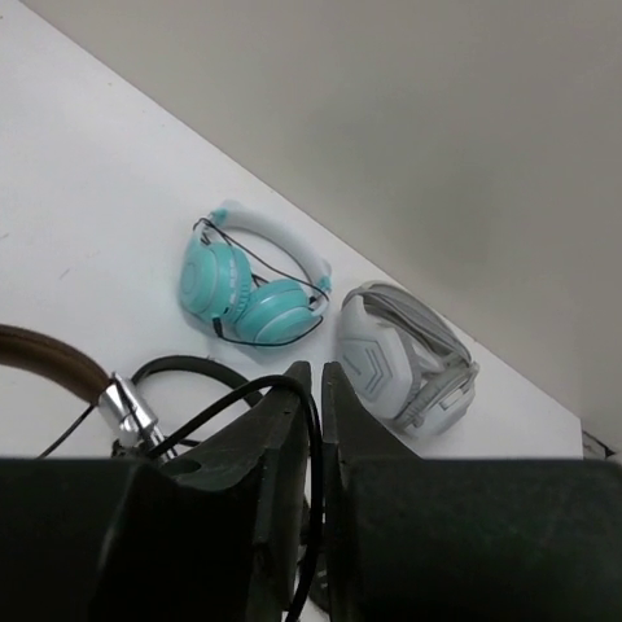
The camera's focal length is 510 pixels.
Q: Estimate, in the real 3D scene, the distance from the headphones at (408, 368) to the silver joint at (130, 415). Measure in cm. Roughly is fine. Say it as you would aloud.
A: thirty-five centimetres
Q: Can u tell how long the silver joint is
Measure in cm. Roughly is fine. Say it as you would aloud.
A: four centimetres
